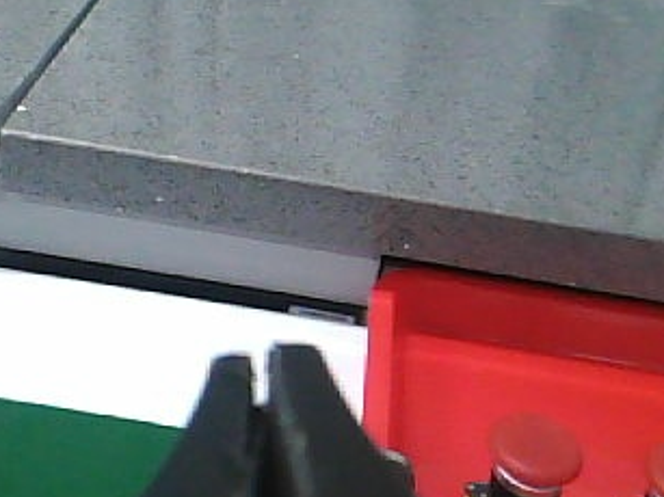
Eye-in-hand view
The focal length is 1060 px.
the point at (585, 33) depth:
0.84 meters
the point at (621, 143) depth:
0.67 meters
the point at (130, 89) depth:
0.64 meters
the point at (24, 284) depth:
0.62 meters
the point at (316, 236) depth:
0.59 meters
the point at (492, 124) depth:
0.67 meters
